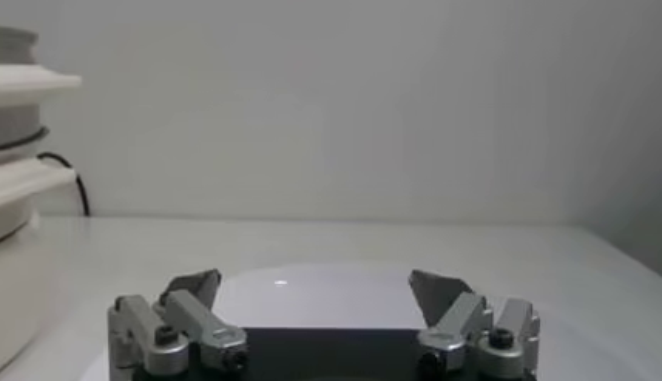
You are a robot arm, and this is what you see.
Operator: Which has the lower depth value, the point at (141,258) or the plate at pixel (303,292)?
Robot: The plate at pixel (303,292) sits closer.
Operator: Of the point at (67,377) and the point at (644,255), is the latter farther from the camera?
Robot: Yes.
Operator: Depth to the point at (108,170), please.
Robot: Around 62.7 cm.
Operator: What is the distance between the camera and the point at (334,128)?
Robot: That's 61.1 cm.
Operator: Looking at this photo, is the point at (255,369) or the point at (287,57) farther from where the picture was taken?
Robot: The point at (287,57) is further.
Operator: How much is the distance from the plate at pixel (303,292) to the point at (287,57)?
Robot: It comes to 29.8 cm.
